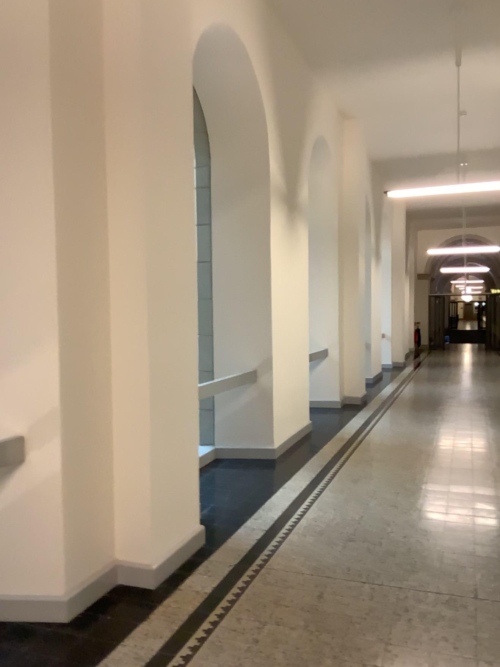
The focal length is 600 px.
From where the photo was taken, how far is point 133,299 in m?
3.41

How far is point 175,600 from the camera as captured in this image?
325 centimetres

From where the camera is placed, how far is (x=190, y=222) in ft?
12.8

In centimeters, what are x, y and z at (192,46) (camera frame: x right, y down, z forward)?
(-37, -188, 398)

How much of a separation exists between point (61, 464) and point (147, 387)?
0.62 m

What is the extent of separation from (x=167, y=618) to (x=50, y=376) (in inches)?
53.9

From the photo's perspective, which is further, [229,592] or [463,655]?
[229,592]

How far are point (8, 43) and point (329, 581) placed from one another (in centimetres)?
333

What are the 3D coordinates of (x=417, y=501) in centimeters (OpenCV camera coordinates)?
(134, 134, 481)

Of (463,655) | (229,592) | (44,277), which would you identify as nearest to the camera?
(463,655)

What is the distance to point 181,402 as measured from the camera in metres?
3.77

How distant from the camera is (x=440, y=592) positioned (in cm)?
331

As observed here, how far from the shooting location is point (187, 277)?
3800 mm

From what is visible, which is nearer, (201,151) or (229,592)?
(229,592)

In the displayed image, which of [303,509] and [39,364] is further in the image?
[303,509]

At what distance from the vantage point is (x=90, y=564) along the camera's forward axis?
332 centimetres

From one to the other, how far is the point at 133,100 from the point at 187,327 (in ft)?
4.46

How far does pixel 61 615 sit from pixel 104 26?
10.3 feet

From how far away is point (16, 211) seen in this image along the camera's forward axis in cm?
305

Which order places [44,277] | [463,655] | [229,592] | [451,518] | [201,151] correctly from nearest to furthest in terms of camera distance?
1. [463,655]
2. [44,277]
3. [229,592]
4. [201,151]
5. [451,518]

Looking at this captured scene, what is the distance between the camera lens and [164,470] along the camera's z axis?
11.6 ft

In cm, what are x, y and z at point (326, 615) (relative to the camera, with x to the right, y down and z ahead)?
(39, 144, 308)

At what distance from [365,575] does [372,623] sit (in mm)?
558
